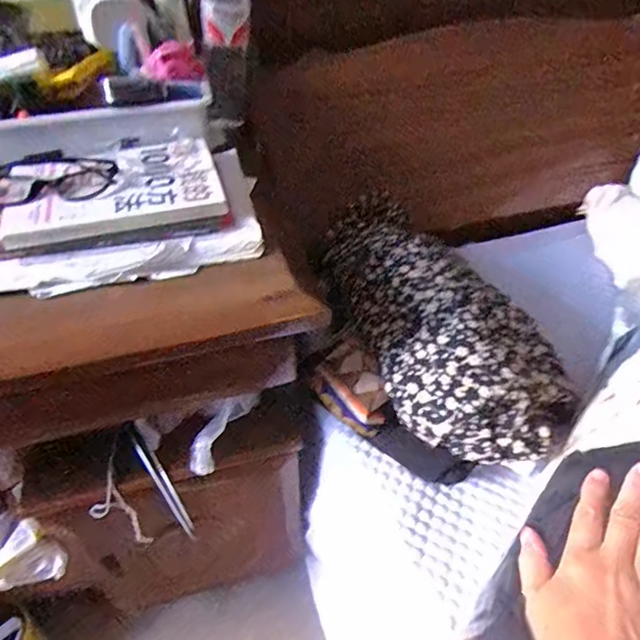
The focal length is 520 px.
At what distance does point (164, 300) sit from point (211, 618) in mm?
654

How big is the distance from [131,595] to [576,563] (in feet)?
2.450

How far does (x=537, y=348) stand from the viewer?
54.3 cm

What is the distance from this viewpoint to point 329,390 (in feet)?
1.811

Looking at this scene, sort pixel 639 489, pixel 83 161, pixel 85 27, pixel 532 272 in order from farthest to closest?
pixel 532 272, pixel 85 27, pixel 83 161, pixel 639 489

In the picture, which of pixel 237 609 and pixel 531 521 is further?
pixel 237 609

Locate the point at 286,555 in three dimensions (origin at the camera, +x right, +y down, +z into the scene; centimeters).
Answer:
(-5.8, 40.3, 88.8)

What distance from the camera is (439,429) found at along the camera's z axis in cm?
49.6

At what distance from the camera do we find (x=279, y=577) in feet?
2.904

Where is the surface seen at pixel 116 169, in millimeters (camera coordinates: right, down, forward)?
(-209, -154, 531)

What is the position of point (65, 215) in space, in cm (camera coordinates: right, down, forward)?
(-23.8, -9.8, 48.6)

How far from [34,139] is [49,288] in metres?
0.253

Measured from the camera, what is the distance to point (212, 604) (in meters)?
0.872

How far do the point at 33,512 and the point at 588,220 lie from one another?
35.18 inches

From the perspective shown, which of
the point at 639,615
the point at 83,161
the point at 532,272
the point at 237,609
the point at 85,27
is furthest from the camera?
the point at 237,609

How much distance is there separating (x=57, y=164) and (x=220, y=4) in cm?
30.2

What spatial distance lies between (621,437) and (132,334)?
430 millimetres

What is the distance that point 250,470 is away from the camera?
2.025ft

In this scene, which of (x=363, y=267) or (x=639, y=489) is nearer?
(x=639, y=489)

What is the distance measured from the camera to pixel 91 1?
61.2 cm

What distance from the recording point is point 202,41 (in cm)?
66.1

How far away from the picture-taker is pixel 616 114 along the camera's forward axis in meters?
0.940

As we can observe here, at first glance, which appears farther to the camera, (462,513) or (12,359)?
(462,513)
